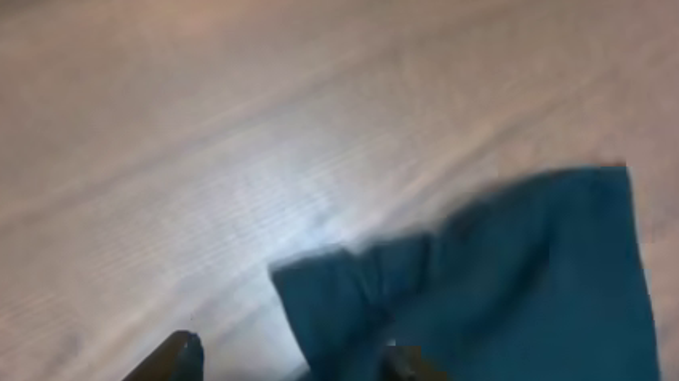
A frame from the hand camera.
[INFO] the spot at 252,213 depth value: 14.1 in
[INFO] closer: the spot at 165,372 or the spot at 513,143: the spot at 165,372
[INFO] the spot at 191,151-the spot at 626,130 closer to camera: the spot at 191,151
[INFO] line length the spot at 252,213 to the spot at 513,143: 8.0 in
